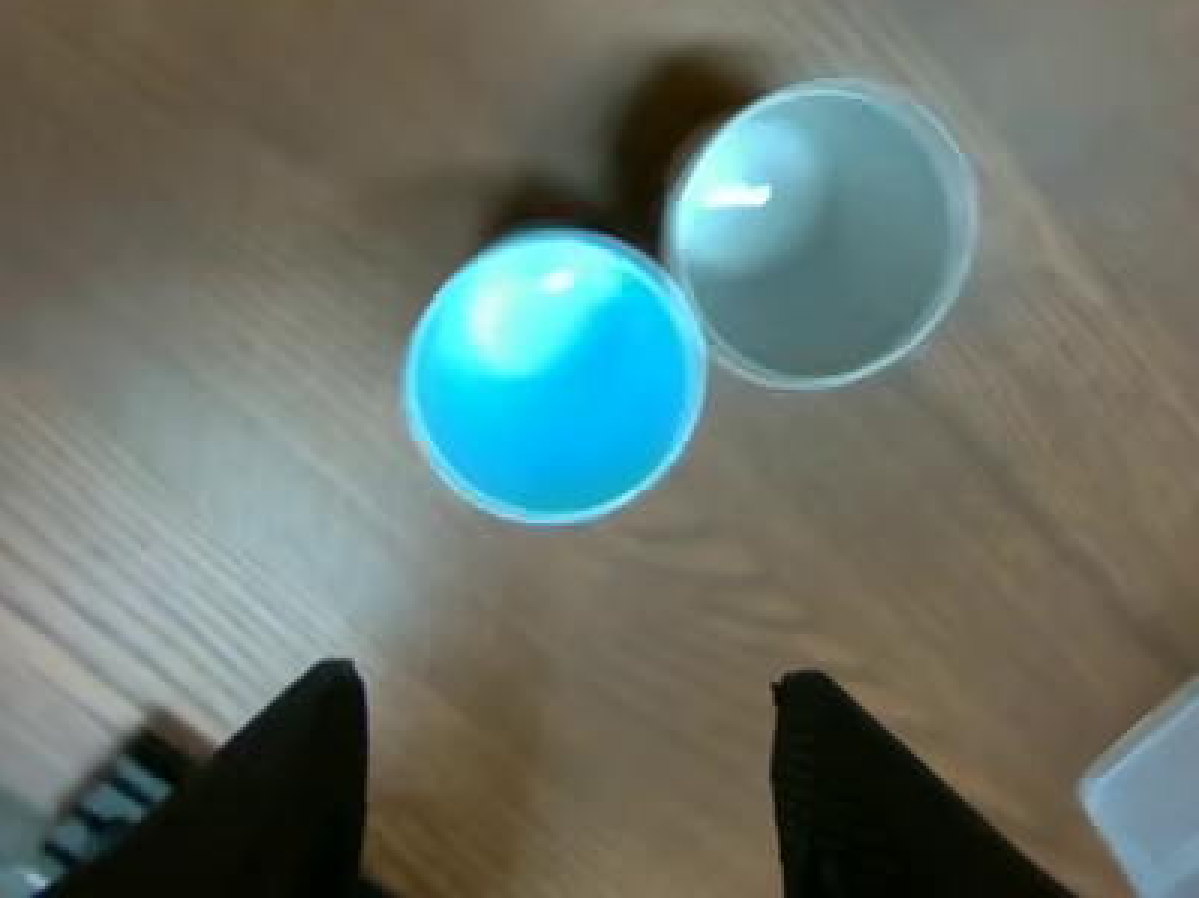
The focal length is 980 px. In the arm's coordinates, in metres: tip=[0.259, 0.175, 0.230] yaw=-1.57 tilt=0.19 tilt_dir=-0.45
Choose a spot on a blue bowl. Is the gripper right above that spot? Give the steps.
Blue bowl: at (557, 352)
Spot straight below the gripper: (522, 308)
Gap right in the image: about 0.010 m
Gap up in the image: about -0.013 m
Image right, in the arm's axes = (cos(yaw), sin(yaw)) = (cos(-1.57), sin(-1.57)) = (0.001, -1.000)
Image up, in the arm's axes = (-sin(yaw), cos(yaw)) = (1.000, 0.001)
Move = gap right * image right + gap up * image up = 0.010 * (0.001, -1.000) + (-0.013) * (1.000, 0.001) = (-0.013, -0.010) m
Target = tip + move = (0.259, 0.175) + (-0.013, -0.010) = (0.246, 0.165) m
Distance to move = sqrt((-0.013)^2 + (-0.010)^2) = 0.016 m
Lined up (within 0.02 m)? 0.016 < 0.02, so yes
